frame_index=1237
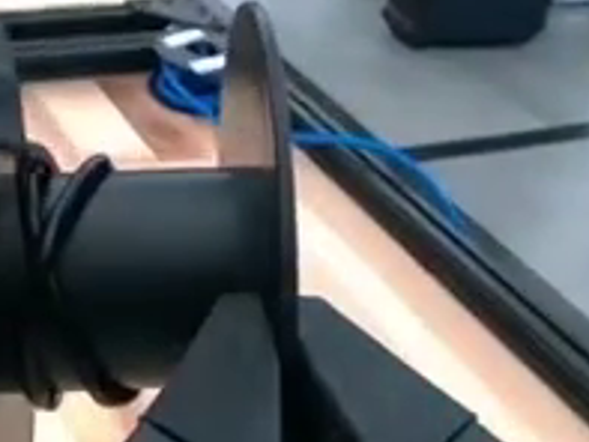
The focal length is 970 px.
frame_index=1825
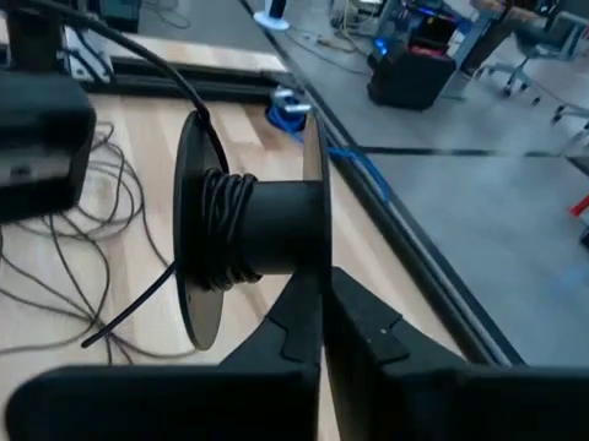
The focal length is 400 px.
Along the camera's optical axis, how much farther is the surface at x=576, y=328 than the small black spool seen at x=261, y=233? approximately 67.6 inches
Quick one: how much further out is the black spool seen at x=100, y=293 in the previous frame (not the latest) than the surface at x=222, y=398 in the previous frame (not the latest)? approximately 1.5 inches
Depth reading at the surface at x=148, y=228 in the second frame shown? approximately 15.3 inches
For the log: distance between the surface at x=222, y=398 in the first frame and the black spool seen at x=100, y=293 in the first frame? approximately 1.6 inches
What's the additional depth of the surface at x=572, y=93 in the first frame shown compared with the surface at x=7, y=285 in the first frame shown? approximately 109.4 inches
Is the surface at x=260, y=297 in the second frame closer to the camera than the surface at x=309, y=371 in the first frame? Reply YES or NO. NO
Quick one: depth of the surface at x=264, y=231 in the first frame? approximately 4.6 inches
